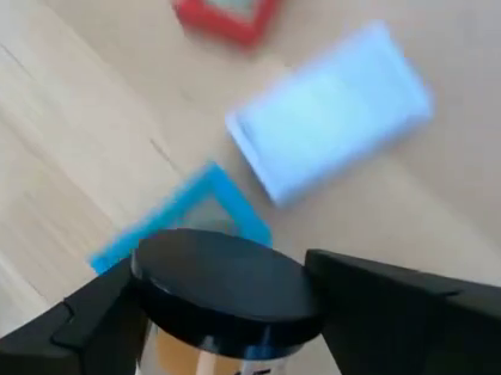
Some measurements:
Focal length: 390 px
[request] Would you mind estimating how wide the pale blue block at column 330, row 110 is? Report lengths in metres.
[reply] 0.037
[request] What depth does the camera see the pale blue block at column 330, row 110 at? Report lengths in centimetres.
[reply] 13.4
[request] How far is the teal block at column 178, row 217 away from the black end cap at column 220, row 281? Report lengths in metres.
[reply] 0.062
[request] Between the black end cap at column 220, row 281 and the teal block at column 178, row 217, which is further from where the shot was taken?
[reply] teal block
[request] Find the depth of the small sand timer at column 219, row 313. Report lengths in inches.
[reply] 2.9
